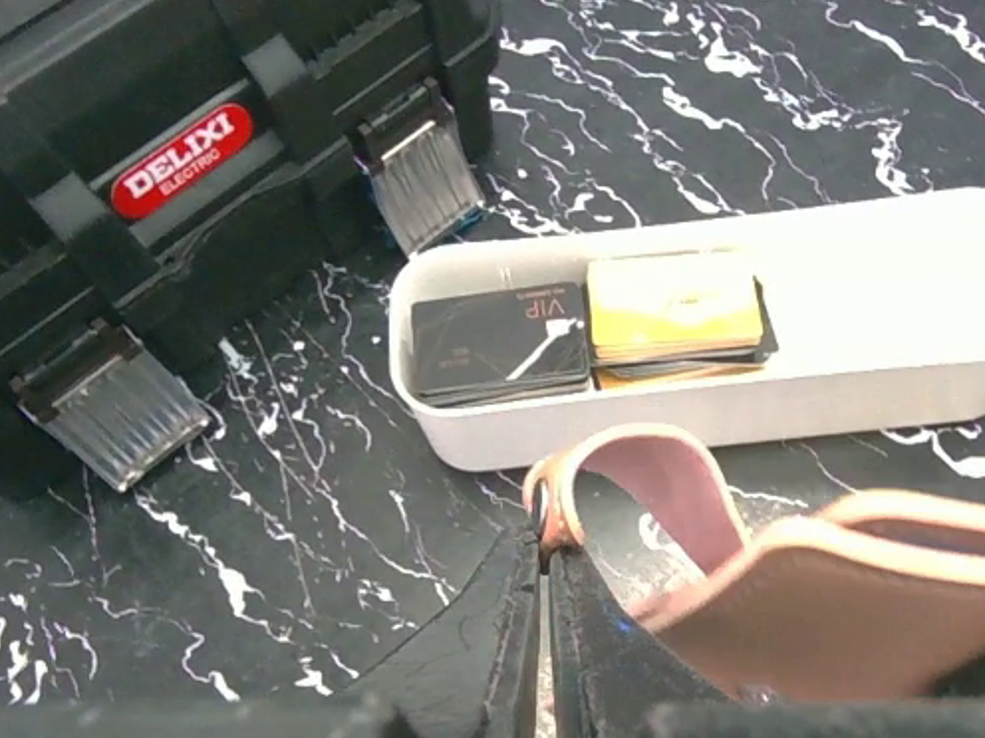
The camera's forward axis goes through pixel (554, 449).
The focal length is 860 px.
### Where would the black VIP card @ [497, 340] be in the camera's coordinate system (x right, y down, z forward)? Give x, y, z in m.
[-0.029, -0.056, 0.441]

